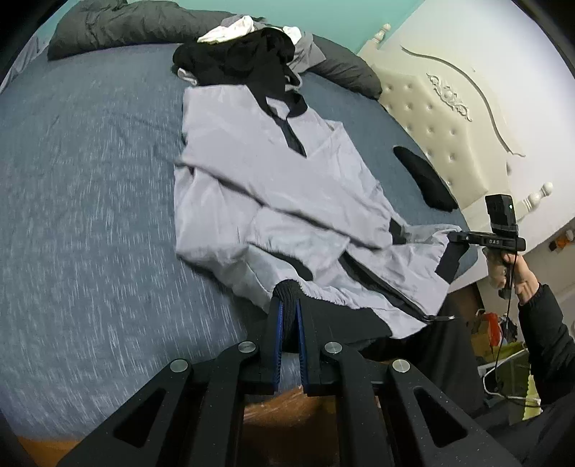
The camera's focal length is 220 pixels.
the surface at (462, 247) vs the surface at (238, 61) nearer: the surface at (462, 247)
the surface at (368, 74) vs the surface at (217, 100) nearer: the surface at (217, 100)
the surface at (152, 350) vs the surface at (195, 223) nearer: the surface at (152, 350)
